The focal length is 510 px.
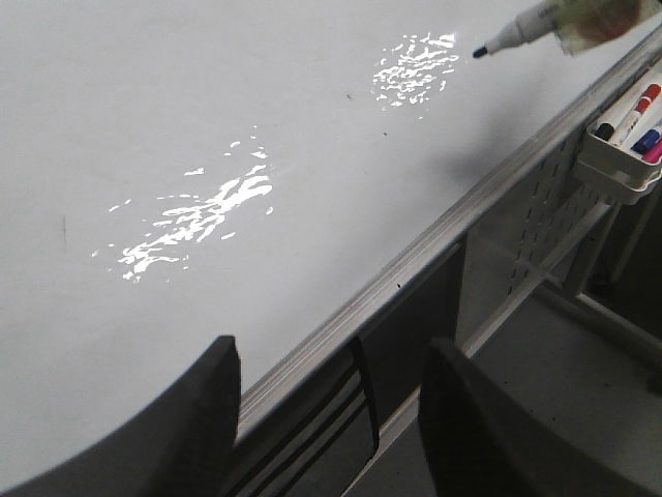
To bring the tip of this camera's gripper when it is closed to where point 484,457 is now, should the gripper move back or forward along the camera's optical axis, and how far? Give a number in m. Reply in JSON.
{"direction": "back", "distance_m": 0.040}

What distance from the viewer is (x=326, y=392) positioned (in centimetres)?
41.9

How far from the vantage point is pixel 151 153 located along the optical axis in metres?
0.265

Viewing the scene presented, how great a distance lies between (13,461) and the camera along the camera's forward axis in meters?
0.234

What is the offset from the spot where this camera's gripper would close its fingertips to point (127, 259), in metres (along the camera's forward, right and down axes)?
(0.142, -0.102, -0.017)

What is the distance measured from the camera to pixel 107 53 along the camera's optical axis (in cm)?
25.6

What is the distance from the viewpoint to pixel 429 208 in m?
0.345

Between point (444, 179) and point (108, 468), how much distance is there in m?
0.313

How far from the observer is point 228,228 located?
0.282 metres

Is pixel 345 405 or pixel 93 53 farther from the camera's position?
pixel 345 405

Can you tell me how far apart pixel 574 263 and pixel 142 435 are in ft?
3.901

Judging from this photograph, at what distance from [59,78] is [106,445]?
0.740ft

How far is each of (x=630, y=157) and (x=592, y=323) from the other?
74.3cm

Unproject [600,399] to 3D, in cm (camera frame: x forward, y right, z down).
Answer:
(108.3, 56.5, 36.0)

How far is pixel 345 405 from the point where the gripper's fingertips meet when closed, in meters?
0.371

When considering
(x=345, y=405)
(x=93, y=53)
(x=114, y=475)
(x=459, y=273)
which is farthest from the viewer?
(x=459, y=273)

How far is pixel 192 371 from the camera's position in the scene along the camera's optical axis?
0.093 metres

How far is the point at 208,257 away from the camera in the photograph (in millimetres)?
277

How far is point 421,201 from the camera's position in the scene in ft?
1.123

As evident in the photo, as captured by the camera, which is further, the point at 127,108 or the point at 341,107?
the point at 341,107

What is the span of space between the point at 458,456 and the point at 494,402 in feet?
0.039

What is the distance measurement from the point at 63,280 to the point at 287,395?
0.132 meters

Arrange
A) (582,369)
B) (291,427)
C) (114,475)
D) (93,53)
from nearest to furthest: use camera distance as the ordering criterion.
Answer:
(114,475) → (93,53) → (291,427) → (582,369)

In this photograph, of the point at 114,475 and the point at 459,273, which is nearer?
the point at 114,475

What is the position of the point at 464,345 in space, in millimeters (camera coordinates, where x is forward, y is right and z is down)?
(703, 183, 161)

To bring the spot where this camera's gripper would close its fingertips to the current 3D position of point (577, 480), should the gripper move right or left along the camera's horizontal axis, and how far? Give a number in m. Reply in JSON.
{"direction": "right", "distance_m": 0.031}

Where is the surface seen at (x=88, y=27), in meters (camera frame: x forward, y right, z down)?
(0.252, -0.119, -0.098)
